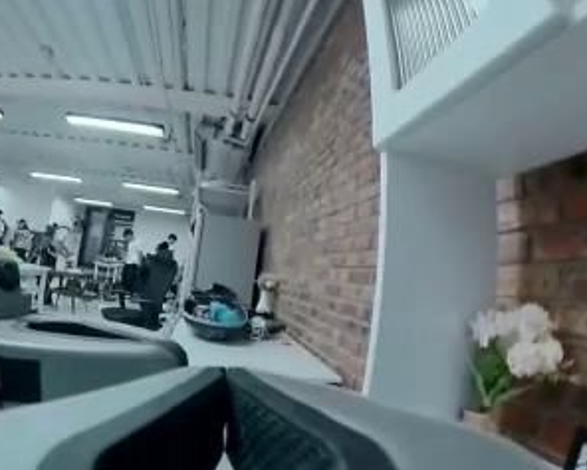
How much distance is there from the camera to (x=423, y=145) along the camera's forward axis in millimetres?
428

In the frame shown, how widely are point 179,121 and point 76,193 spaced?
6.302 ft

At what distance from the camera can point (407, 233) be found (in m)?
0.442

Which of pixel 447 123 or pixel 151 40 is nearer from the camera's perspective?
pixel 447 123

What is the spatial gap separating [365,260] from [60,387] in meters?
1.034

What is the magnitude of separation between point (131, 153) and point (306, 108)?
2656 millimetres

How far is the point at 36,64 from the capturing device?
6.934 feet

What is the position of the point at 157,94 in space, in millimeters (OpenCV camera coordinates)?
(-1435, -1541, 2808)

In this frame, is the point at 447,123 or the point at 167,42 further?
the point at 167,42

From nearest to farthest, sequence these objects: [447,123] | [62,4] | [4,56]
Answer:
1. [447,123]
2. [62,4]
3. [4,56]

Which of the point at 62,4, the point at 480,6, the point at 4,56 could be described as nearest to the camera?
the point at 480,6

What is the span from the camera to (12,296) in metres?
0.128

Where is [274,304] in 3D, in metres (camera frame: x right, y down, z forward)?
(-0.126, 0.494, 2.114)

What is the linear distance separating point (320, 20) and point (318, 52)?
0.216 meters

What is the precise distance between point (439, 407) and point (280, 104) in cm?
279.5

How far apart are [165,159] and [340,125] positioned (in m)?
2.934

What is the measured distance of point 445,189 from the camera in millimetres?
473

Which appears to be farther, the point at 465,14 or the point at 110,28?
the point at 110,28

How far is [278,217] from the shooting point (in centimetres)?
234.1

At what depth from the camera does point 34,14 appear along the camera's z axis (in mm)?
1519

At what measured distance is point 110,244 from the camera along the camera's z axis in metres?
3.605

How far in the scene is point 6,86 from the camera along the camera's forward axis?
2199mm

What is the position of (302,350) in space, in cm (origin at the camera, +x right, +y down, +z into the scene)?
(5.3, 54.9, 141.0)
